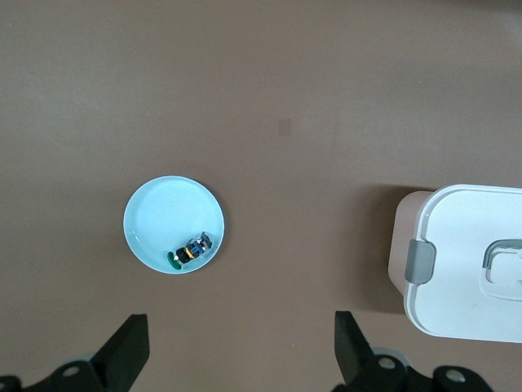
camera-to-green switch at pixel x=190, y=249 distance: 0.57m
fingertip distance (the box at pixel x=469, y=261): 0.43m
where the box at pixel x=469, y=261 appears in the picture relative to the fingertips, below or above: above
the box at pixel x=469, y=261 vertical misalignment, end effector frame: 0.05m down
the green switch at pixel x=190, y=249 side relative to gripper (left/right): left
